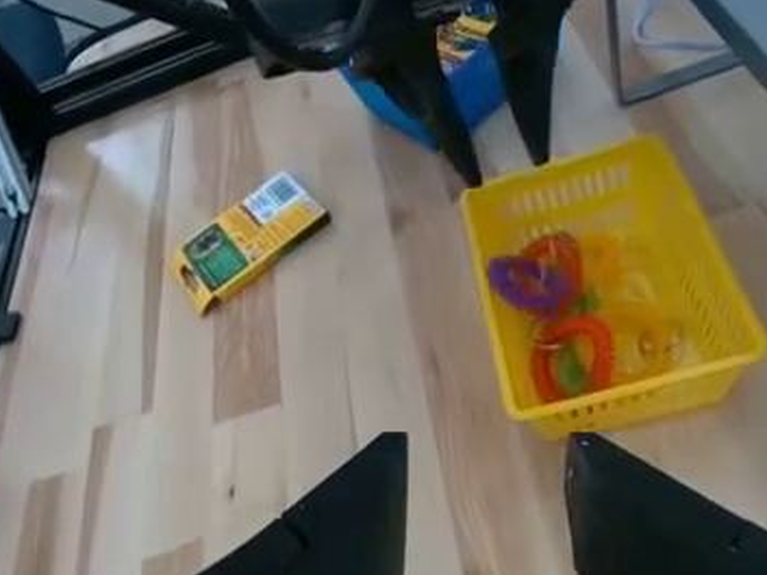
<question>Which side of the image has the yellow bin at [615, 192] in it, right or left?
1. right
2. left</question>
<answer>1</answer>
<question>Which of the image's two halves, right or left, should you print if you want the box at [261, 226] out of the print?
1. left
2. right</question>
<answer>2</answer>
